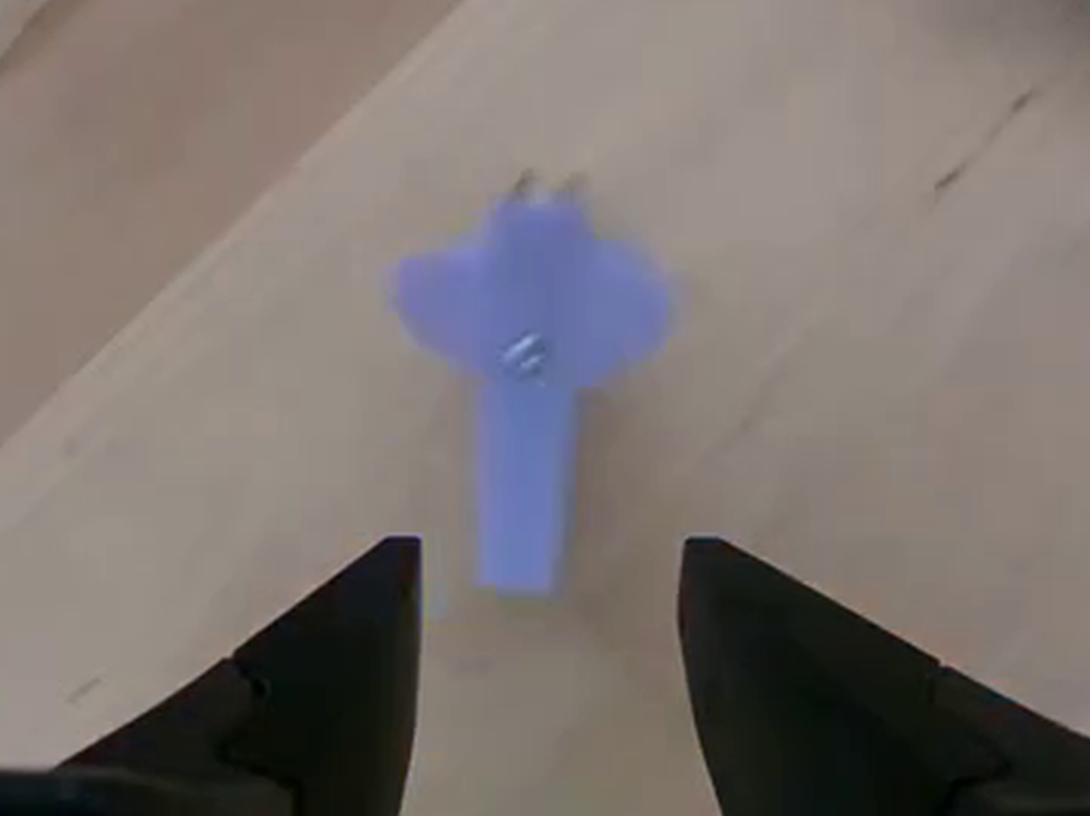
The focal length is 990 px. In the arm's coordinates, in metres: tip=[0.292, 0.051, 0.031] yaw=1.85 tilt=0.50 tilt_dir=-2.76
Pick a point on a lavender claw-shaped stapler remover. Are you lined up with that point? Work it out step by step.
Lavender claw-shaped stapler remover: pixel (525, 394)
Going straight down, the gripper lands at: (540, 576)
Offset right in the image ≈ -0.002 m
Offset up in the image ≈ 0.026 m
Image right, in the arm's axes = (cos(yaw), sin(yaw)) = (cos(1.85), sin(1.85)) = (-0.276, 0.961)
Image up, in the arm's axes = (-sin(yaw), cos(yaw)) = (-0.961, -0.276)
Move = offset right × image right + offset up × image up = -0.002 × (-0.276, 0.961) + 0.026 × (-0.961, -0.276) = (-0.024, -0.009) m
Target = tip + move = (0.292, 0.051) + (-0.024, -0.009) = (0.268, 0.042) m
Distance to move = √((-0.024)² + (-0.009)²) = 0.026 m
Lined up (within 0.02 m)? 0.026 ≥ 0.02, so no
